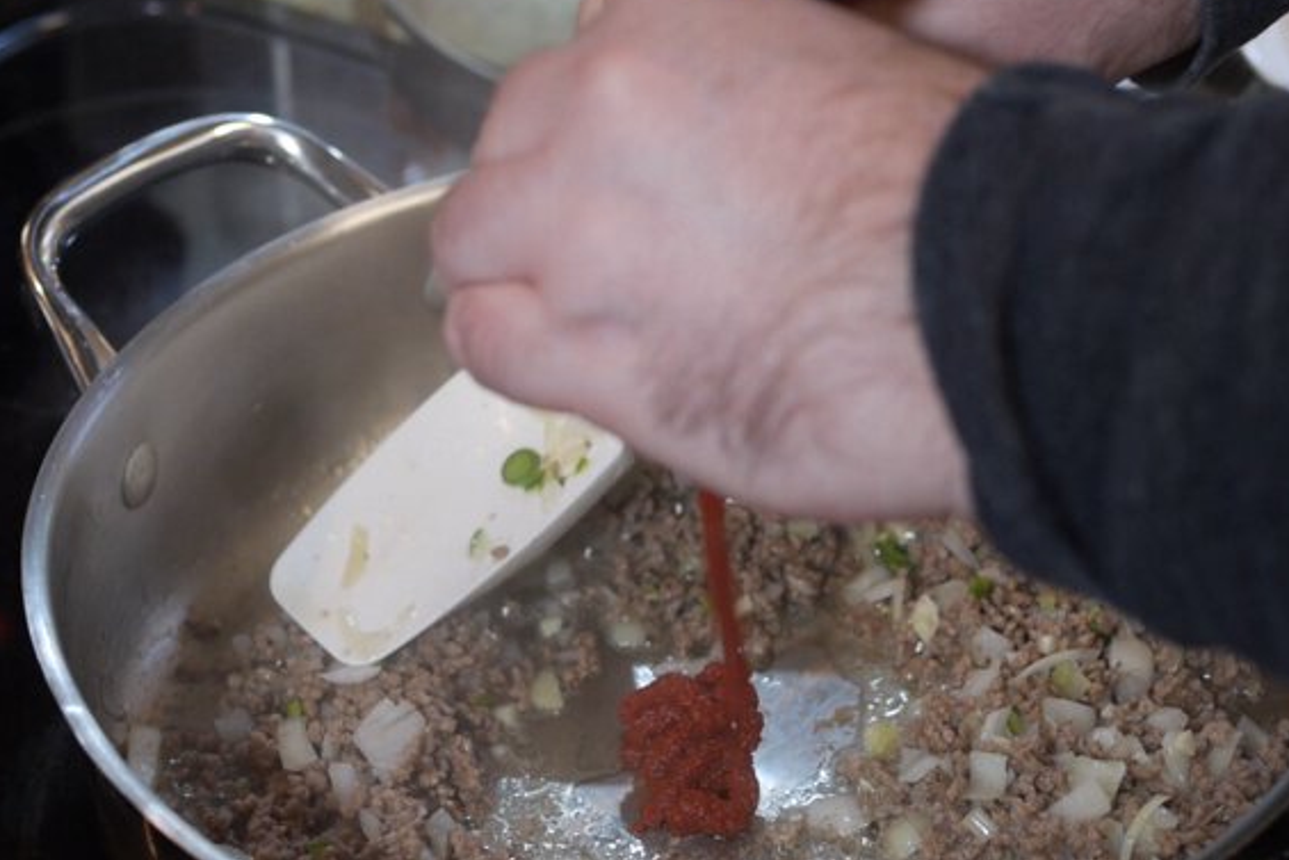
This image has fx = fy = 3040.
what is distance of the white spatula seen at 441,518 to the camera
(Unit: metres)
0.661
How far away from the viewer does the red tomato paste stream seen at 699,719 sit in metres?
0.607
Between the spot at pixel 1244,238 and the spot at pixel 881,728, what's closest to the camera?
spot at pixel 1244,238
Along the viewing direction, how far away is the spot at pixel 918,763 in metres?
0.619
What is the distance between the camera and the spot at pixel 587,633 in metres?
0.656
